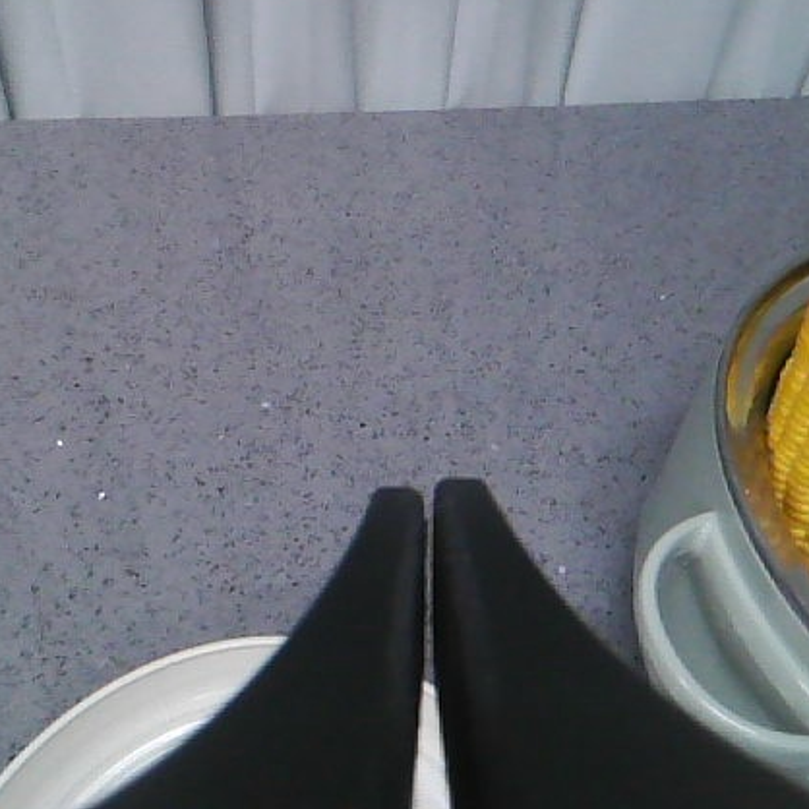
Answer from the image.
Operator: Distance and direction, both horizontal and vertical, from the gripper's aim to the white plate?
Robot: left by 94 mm and down by 185 mm
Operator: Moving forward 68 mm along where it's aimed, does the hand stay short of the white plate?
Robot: yep
